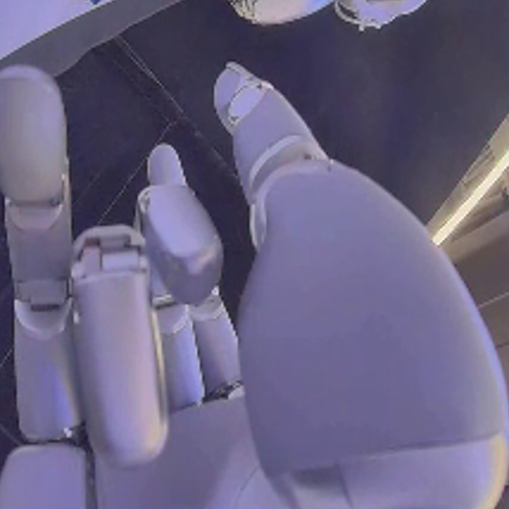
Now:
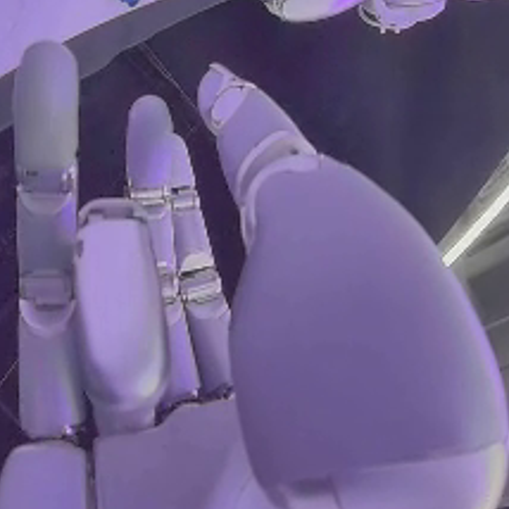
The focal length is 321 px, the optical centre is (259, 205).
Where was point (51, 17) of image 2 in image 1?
[9, 21]
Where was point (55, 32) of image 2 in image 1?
[16, 35]
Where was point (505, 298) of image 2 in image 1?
[490, 281]
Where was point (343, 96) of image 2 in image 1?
[323, 85]
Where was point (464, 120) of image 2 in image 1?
[446, 106]
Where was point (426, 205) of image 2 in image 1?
[410, 192]
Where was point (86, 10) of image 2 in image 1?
[48, 10]
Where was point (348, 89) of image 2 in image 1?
[328, 78]
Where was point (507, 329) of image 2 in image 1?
[493, 311]
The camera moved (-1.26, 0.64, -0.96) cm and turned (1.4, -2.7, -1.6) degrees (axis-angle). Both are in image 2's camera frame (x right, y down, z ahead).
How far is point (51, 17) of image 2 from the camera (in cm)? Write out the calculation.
In image 1: (9, 21)
Lens distortion: too large to triangulate
Depth by eye ≈ 20.2 cm
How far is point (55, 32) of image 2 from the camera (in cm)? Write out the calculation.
In image 1: (16, 35)
Lens distortion: too large to triangulate
Depth by eye ≈ 21.9 cm
